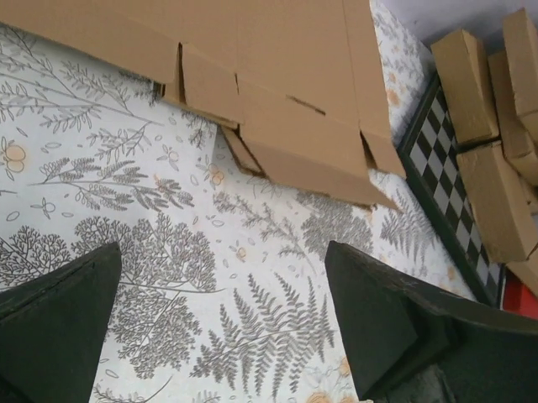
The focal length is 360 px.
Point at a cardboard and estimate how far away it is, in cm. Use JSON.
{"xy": [523, 157], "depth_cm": 54.5}
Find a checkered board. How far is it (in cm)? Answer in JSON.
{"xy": [429, 146], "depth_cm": 52.1}
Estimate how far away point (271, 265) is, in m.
0.31
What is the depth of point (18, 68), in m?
0.22
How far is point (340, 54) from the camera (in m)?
0.44
